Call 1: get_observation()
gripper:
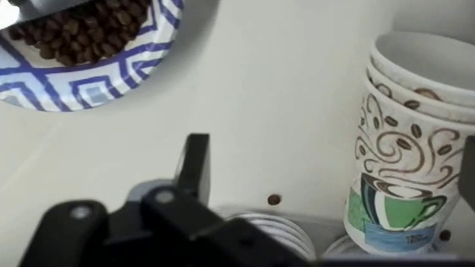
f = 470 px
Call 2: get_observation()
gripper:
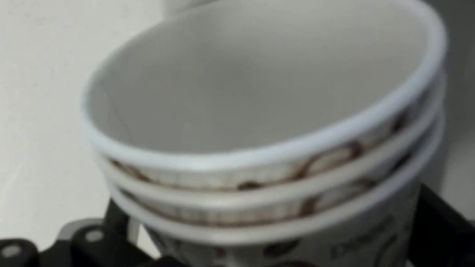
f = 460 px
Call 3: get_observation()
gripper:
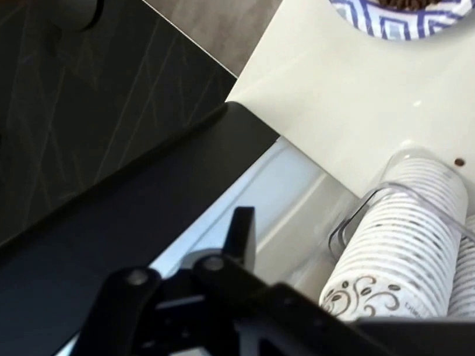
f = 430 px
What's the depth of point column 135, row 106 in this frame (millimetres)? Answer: 1833mm
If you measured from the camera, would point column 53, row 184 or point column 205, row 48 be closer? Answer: Point column 205, row 48
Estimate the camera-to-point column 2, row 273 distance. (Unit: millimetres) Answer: 282mm
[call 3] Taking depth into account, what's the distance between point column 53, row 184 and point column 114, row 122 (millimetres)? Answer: 687mm
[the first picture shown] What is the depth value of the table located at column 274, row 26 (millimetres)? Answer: 302mm
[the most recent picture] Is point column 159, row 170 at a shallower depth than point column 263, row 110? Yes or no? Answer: Yes
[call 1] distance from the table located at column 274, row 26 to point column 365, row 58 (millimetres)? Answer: 66mm
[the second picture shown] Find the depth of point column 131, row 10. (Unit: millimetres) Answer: 155mm
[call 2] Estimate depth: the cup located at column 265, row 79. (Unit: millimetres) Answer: 162mm
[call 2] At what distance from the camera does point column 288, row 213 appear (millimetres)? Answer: 106mm
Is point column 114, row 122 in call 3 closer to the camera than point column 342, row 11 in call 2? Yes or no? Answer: No
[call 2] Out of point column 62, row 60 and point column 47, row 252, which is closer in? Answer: Point column 47, row 252
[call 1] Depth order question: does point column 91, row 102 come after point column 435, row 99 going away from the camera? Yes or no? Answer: Yes
